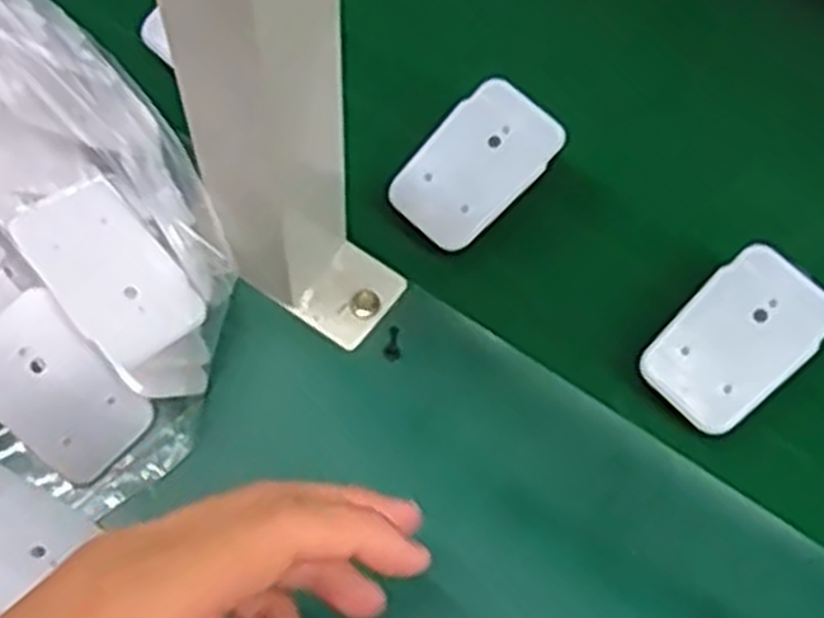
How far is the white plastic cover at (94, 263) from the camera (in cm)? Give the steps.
Edges: (50, 196), (166, 348)
Physical size ≈ 6.8 cm
Size in pixels = √((166 − 50)² + (348 − 196)²) = 191 px
Focal length ≈ 1010 px
Depth = focal length × physical size ÷ size in pixels = 1010 × 6.8 ÷ 191 = 36.0 cm
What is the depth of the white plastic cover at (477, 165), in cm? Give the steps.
Edges: (532, 100), (418, 230)
Physical size ≈ 7.0 cm
Size in pixels = √((532 − 418)² + (230 − 100)²) = 173 px
Depth = focal length × physical size ÷ size in pixels = 1010 × 7.0 ÷ 173 = 40.9 cm
